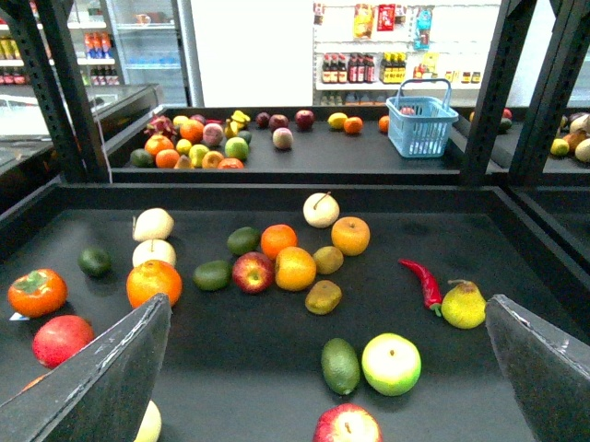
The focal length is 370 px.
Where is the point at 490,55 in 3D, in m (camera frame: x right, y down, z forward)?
(0.487, -0.424, 0.905)

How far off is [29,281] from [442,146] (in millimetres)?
1479

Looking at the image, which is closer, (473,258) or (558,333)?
(558,333)

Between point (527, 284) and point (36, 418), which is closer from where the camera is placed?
point (36, 418)

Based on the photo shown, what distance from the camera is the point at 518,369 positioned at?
3.46 inches

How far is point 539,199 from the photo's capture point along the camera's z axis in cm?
107.8

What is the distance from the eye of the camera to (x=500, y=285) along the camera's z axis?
2.491 feet

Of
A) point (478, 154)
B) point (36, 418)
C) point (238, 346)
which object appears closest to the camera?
point (36, 418)

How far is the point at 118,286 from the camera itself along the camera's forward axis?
2.463ft

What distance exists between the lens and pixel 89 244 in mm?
886

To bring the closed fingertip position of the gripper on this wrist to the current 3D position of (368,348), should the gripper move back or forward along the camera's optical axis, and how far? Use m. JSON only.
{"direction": "forward", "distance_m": 0.459}

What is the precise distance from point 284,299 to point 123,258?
39.4 cm

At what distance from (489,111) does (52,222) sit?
1.202 metres

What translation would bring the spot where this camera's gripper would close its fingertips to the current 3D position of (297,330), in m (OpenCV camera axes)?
(-0.004, 0.163, 0.548)

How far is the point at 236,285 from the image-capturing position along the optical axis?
2.455 feet

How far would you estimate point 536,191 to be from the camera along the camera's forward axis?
3.509 feet

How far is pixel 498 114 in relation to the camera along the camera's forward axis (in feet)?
3.171

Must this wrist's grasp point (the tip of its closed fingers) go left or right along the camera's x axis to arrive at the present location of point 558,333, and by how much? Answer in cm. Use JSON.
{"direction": "right", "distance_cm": 4.9}

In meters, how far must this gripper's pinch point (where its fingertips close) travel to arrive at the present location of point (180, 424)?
0.509

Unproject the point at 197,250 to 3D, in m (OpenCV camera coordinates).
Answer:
(-0.231, 0.060, 0.872)

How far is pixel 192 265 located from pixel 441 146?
1.190m

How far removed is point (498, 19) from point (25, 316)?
47.34 inches

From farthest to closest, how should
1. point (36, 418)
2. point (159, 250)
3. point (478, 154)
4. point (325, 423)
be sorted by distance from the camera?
point (478, 154)
point (159, 250)
point (325, 423)
point (36, 418)

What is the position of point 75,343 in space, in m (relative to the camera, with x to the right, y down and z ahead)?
(-0.332, 0.178, 0.549)

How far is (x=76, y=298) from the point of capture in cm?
72.5

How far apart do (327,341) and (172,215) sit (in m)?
0.600

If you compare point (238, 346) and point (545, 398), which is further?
point (238, 346)
